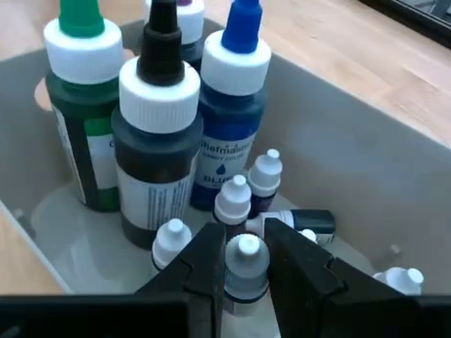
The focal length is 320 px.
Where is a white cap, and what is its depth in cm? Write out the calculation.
Location: (234, 72)
Endpoints: (202, 58), (266, 71)
Apparent size = sqrt((266 - 202)^2 + (71 - 58)^2) = 65 px
Real size ≈ 2.6 cm
Distance = focal length * real size / apparent size = 320 * 2.6 / 65 = 12.8 cm
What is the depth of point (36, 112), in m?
0.148
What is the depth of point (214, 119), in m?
0.133
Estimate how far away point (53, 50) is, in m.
0.114
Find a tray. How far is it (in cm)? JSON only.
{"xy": [427, 209], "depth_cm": 13.6}
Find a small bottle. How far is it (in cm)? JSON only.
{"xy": [264, 173], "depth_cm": 15.5}
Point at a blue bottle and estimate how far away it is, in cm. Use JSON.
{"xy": [236, 52], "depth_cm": 12.0}
